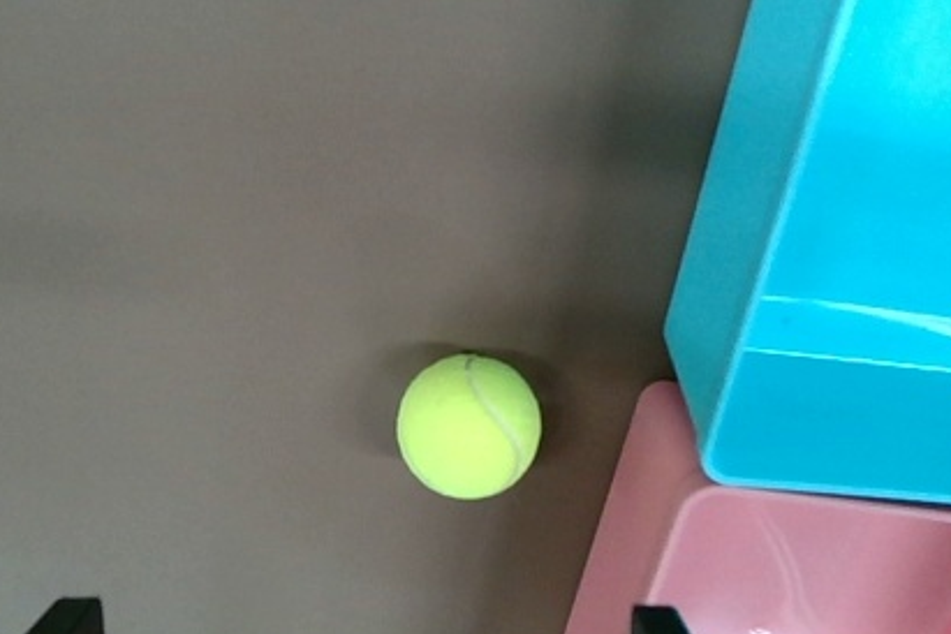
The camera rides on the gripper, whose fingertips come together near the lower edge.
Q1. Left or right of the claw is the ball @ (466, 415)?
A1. Right

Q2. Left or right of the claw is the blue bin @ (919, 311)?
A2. Right

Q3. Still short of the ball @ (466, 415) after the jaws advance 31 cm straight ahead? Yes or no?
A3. No

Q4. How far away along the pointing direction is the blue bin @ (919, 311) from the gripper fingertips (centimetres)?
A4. 27.0 cm

